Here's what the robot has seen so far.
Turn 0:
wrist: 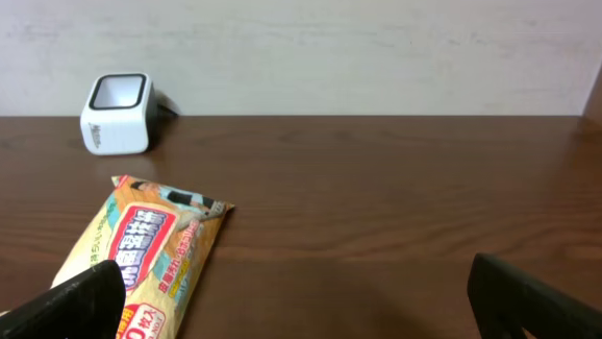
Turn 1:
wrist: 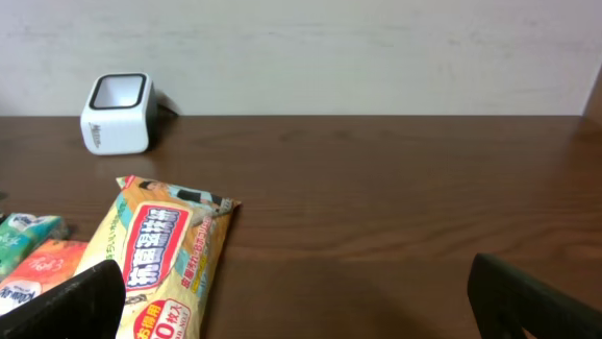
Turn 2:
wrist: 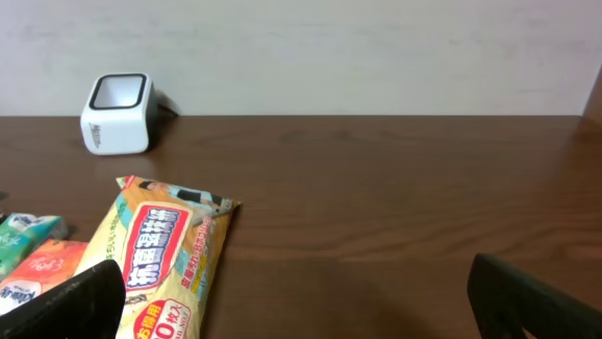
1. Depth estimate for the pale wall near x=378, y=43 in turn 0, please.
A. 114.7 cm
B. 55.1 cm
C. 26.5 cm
B
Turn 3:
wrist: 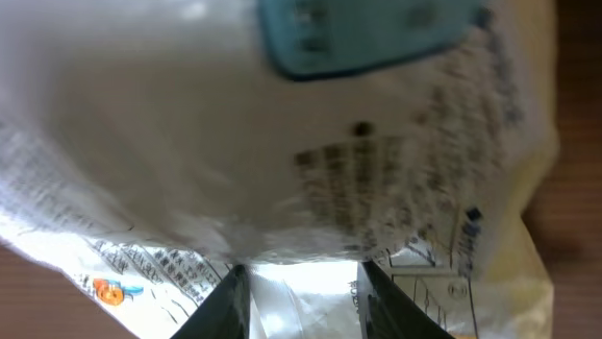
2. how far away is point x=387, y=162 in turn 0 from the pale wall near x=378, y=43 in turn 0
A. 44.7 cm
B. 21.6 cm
B
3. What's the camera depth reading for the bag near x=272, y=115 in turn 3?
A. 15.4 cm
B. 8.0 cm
B
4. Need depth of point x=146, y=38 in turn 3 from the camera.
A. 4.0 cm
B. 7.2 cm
B
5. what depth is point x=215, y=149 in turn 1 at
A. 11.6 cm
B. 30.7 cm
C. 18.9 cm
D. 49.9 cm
D
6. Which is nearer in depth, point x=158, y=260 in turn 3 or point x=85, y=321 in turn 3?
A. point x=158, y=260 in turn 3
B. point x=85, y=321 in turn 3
A
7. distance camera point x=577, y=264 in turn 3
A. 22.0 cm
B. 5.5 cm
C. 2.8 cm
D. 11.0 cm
D
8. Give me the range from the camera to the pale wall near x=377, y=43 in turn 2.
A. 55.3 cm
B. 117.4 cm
A
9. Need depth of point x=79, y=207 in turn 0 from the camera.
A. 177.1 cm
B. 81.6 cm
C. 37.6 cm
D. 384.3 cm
C
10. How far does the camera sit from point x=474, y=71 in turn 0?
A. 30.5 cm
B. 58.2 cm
B
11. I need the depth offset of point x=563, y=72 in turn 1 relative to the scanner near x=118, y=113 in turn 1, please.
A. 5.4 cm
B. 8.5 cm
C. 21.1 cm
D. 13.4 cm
D
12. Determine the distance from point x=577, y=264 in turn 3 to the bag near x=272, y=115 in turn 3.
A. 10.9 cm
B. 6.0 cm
A
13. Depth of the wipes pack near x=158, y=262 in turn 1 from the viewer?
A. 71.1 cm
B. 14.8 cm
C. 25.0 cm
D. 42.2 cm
C
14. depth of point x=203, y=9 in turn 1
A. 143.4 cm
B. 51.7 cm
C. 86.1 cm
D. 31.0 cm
B
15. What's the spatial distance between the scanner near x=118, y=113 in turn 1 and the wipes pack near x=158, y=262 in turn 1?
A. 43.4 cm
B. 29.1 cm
B
